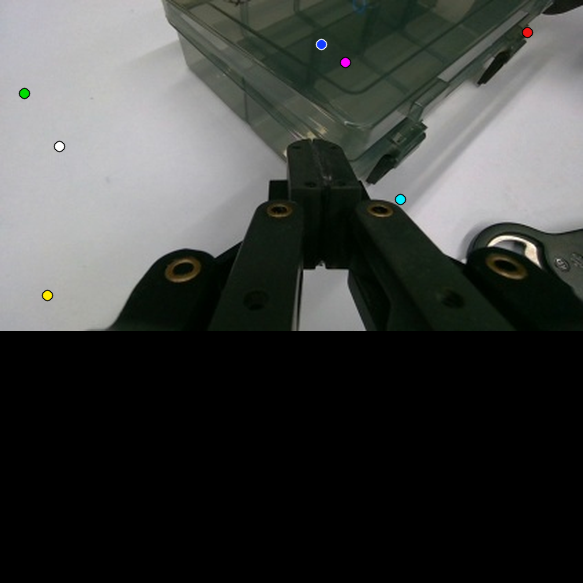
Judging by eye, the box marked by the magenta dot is 20 cm from the camera.
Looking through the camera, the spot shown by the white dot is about 15 cm away.
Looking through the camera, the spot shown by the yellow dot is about 12 cm away.
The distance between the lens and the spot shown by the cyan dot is 15 cm.
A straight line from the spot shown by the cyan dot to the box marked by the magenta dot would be 10 cm long.
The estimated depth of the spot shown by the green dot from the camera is 17 cm.
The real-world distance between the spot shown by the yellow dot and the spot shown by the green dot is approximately 12 cm.
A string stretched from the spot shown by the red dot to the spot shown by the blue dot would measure 13 cm.
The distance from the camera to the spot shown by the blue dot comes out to 21 cm.
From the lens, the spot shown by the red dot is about 18 cm away.
